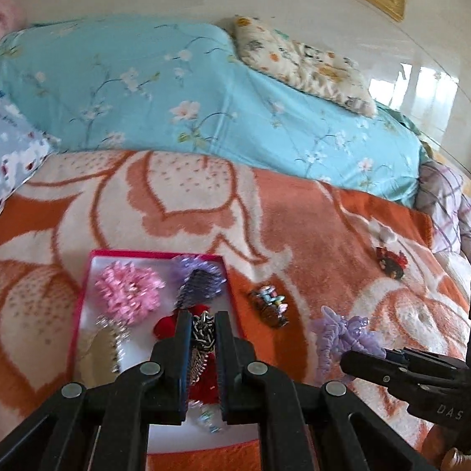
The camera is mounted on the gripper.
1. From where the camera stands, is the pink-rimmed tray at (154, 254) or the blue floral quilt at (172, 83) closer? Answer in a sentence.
Of the pink-rimmed tray at (154, 254) and the blue floral quilt at (172, 83), the one in front from the camera's view is the pink-rimmed tray.
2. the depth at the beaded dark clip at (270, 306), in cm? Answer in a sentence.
From the viewpoint of this photo, the beaded dark clip at (270, 306) is 39 centimetres away.
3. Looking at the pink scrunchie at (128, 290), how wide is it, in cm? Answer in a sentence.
The real-world width of the pink scrunchie at (128, 290) is close to 9 centimetres.
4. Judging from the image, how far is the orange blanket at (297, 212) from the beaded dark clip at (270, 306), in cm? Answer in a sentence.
Measured point to point, the orange blanket at (297, 212) and the beaded dark clip at (270, 306) are 29 centimetres apart.
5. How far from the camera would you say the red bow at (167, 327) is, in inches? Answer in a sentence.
From the viewpoint of this photo, the red bow at (167, 327) is 12 inches away.
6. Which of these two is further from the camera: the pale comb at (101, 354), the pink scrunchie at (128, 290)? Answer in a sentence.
From the camera's viewpoint, the farther of the pale comb at (101, 354) and the pink scrunchie at (128, 290) is the pink scrunchie.
